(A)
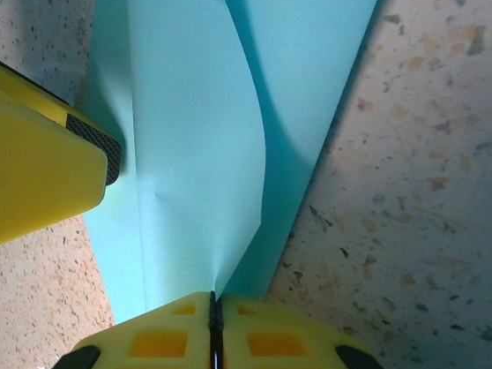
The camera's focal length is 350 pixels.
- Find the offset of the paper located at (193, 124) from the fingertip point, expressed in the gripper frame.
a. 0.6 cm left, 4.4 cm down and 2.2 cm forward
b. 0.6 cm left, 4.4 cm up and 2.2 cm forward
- b
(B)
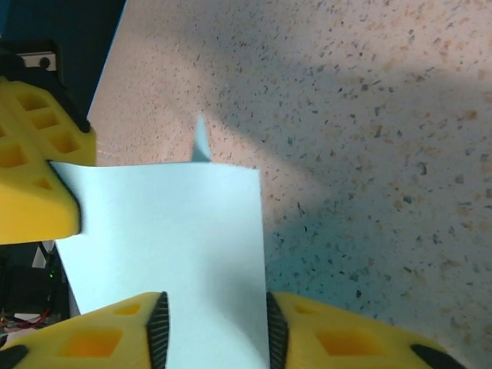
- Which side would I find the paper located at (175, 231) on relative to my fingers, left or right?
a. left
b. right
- a
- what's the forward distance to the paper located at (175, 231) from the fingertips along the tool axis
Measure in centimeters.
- 1.0 cm
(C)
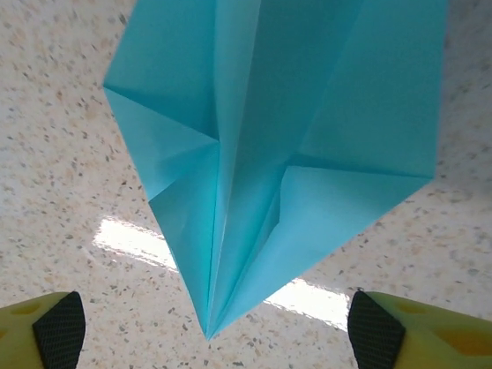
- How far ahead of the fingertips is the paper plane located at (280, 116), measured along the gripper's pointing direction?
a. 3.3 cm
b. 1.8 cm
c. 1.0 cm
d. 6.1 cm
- d
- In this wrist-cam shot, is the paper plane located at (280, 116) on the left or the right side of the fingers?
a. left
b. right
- b
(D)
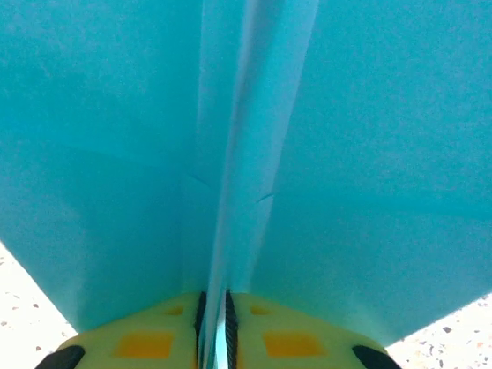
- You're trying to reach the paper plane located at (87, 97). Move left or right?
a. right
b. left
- b
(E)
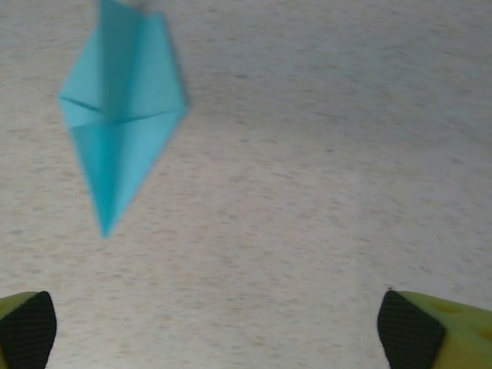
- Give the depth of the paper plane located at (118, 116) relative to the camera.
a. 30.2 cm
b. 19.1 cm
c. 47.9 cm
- a
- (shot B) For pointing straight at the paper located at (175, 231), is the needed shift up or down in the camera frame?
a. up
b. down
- a
